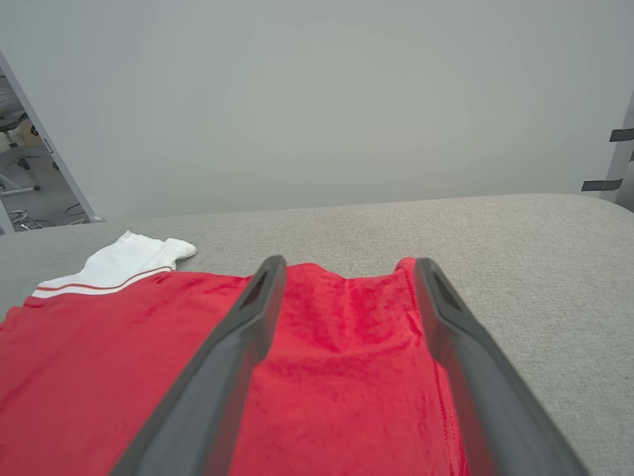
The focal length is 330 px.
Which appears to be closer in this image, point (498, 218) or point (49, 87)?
point (498, 218)

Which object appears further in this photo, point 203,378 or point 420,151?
point 420,151

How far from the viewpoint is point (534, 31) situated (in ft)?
1.497

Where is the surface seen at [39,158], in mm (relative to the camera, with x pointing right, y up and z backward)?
(-2140, 609, -2562)

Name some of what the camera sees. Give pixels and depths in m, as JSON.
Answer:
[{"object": "garment", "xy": [327, 350], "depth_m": 0.245}]

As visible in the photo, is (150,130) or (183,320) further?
(150,130)

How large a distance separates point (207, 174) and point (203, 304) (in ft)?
1.663

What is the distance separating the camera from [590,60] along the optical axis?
0.458 meters

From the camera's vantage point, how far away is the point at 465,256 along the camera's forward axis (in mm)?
322

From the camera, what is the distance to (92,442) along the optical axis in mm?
221

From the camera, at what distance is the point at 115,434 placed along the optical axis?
0.731 ft

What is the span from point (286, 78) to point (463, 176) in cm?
37.9

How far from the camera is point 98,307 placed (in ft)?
1.088

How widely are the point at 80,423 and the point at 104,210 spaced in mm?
804

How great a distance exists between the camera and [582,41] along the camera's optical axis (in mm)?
448

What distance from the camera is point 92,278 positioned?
14.66 inches

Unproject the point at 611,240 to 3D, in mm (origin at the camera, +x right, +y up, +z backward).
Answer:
(316, -3, -321)

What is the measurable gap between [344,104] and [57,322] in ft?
1.698
